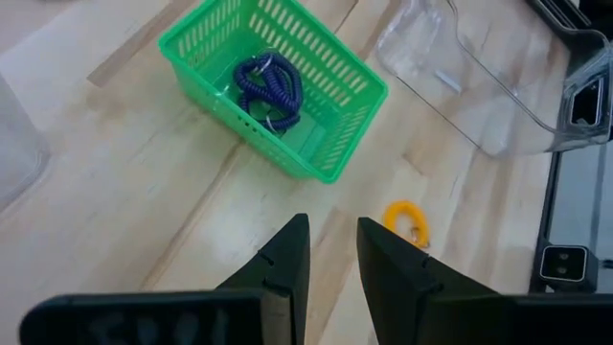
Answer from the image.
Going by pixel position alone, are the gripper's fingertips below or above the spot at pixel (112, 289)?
above

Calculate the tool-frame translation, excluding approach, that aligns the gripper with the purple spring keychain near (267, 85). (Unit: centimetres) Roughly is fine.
5 centimetres to the left; 4 centimetres up

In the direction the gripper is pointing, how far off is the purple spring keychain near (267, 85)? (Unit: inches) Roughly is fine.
8 inches

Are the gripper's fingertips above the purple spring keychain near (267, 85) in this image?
no

